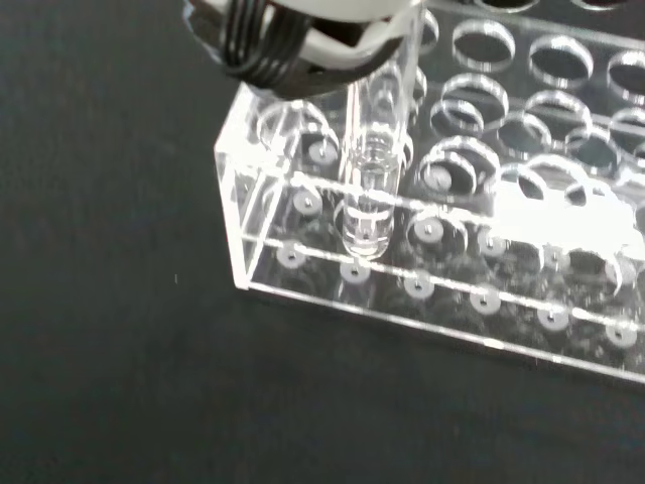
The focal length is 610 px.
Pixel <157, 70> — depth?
27.8 cm
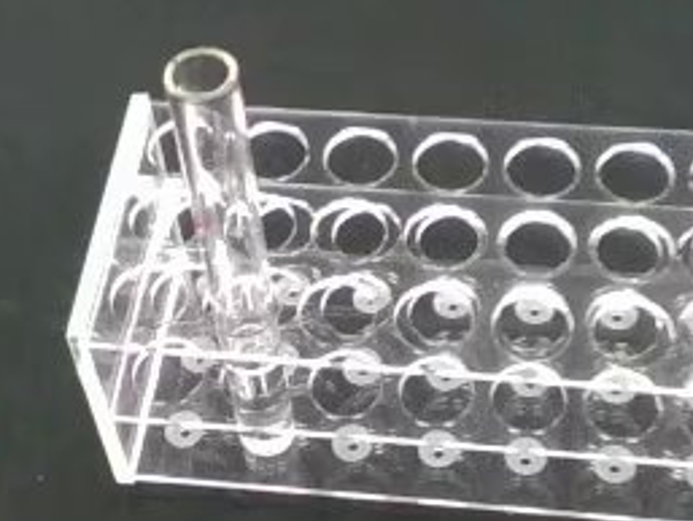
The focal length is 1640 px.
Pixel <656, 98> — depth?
53.3 cm
